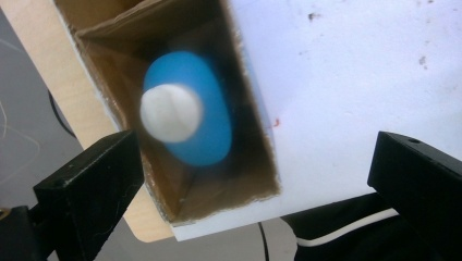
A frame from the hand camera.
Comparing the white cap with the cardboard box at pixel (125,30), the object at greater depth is the cardboard box.
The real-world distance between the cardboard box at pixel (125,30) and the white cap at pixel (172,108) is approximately 93 millimeters.
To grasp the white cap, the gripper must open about 33 millimeters.
